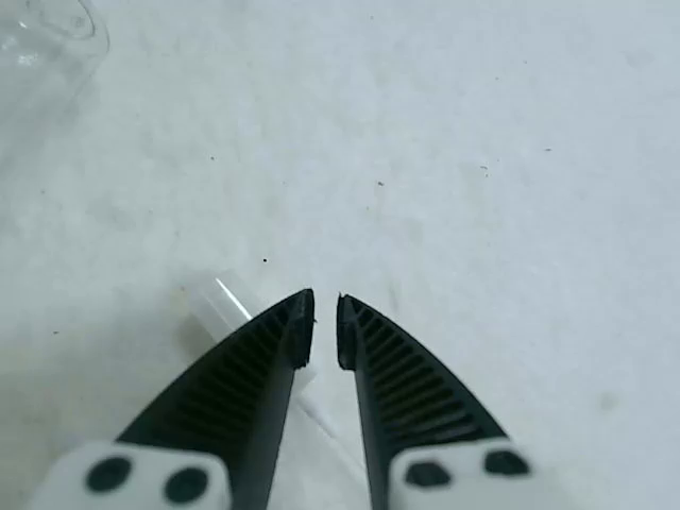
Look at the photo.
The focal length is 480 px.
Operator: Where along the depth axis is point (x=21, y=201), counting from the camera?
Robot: 0.146 m
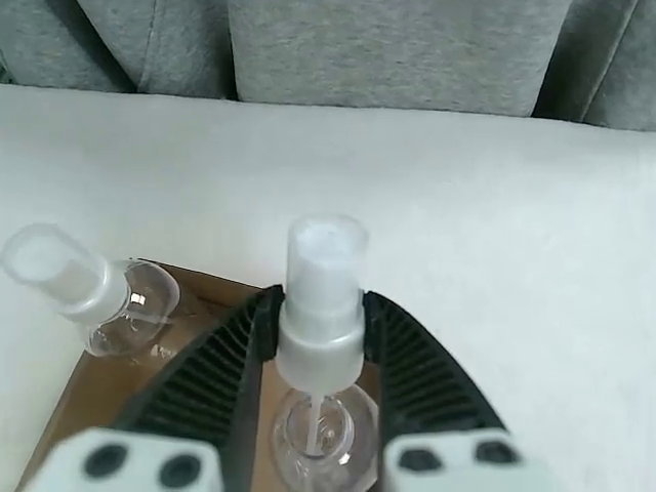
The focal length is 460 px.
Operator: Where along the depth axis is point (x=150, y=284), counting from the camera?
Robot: 0.187 m
